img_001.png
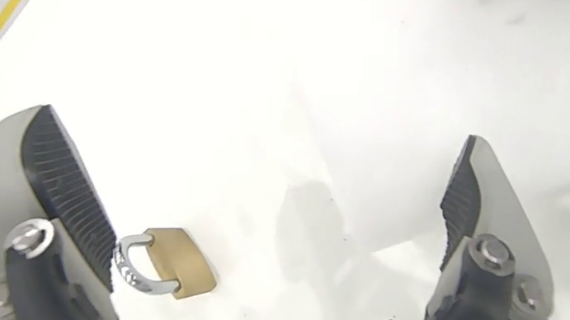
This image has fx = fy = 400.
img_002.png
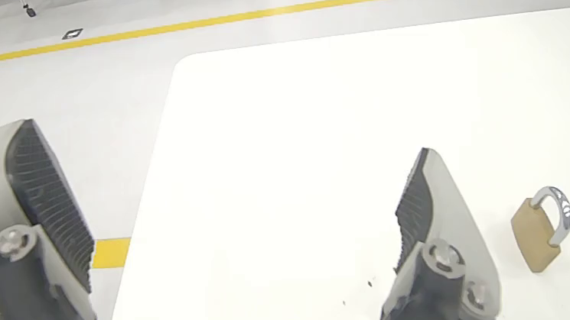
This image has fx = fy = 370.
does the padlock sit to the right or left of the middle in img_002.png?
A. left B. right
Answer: B
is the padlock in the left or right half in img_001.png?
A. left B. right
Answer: A
